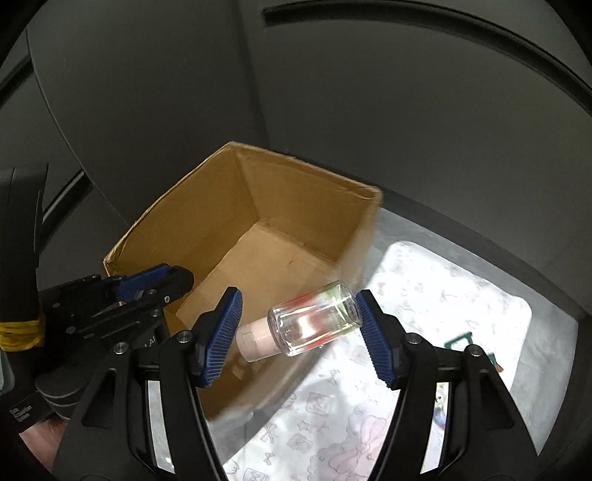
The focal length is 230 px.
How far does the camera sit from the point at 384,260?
42.7cm

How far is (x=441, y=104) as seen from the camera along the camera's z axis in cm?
26.3

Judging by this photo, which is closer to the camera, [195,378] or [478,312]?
[195,378]

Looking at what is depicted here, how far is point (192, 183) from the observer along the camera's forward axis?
31.9 centimetres

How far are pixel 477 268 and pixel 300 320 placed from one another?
0.478 meters

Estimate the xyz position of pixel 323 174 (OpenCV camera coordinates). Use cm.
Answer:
(4.2, -9.4, 29.9)

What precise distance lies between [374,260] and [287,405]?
32.8 centimetres

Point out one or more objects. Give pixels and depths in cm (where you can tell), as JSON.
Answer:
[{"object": "white patterned mat", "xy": [425, 333]}, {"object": "clear glass bottle", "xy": [315, 318]}, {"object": "green toy chair", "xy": [466, 342], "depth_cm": 30.2}]

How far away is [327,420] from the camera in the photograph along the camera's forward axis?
12.39 inches

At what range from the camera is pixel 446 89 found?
23.5 cm

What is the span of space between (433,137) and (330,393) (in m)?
0.498

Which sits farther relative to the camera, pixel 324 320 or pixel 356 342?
pixel 356 342

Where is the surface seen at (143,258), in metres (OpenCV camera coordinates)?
(-0.239, 0.024, 0.310)

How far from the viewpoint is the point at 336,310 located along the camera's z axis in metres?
0.105

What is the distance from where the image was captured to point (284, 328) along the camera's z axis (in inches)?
4.10

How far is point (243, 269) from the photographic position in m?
0.451

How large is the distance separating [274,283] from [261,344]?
32.6cm

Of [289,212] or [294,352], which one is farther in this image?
[289,212]
